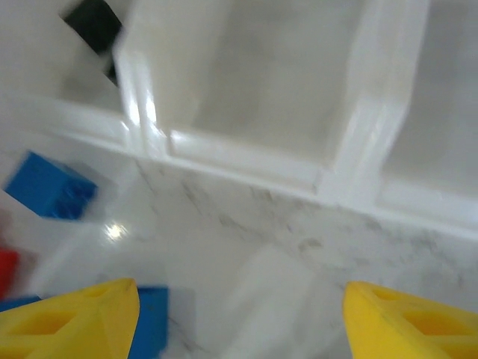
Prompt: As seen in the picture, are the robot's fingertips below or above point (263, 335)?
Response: Above.

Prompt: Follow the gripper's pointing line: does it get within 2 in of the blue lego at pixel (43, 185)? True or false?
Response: False.

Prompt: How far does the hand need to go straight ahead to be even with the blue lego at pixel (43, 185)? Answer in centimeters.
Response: 10.2 cm.

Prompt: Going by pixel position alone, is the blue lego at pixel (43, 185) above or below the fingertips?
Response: Above.

